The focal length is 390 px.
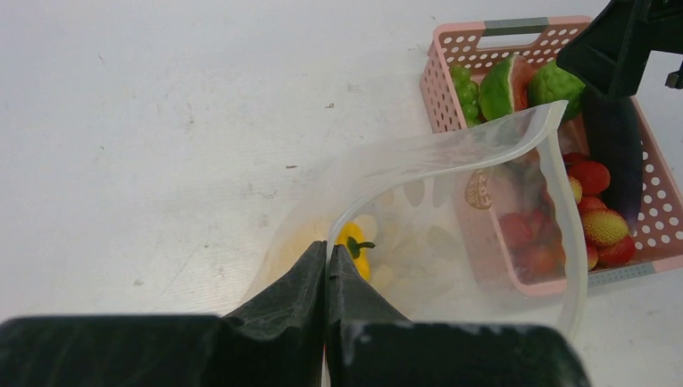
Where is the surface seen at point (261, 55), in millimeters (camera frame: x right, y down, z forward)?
(-99, -169, 480)

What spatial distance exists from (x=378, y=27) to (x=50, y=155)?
1.363 feet

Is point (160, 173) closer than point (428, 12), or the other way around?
point (160, 173)

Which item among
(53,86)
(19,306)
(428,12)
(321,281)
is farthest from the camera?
(428,12)

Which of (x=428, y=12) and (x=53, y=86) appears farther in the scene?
(x=428, y=12)

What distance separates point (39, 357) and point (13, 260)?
0.447 meters

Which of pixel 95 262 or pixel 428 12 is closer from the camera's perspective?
pixel 95 262

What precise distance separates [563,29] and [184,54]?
45.1 centimetres

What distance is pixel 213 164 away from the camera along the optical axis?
0.424m

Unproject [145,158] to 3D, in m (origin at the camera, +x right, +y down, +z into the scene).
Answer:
(-0.212, -0.037, 0.417)

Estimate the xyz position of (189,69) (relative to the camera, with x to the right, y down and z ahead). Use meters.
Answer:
(-0.180, -0.147, 0.461)

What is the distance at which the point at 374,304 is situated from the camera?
86 mm

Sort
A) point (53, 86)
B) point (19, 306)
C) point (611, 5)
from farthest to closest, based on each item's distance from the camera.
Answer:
point (53, 86) > point (19, 306) > point (611, 5)

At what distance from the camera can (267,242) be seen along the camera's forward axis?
0.402 m

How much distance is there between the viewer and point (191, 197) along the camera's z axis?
409mm

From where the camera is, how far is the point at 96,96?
0.434m

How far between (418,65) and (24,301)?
1.640ft

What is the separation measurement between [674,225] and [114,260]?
563mm

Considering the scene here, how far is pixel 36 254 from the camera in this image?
0.371 m

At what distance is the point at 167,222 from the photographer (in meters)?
0.397

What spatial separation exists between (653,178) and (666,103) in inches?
8.28

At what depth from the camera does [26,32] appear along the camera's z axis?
0.450 metres

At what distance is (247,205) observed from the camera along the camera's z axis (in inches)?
16.26
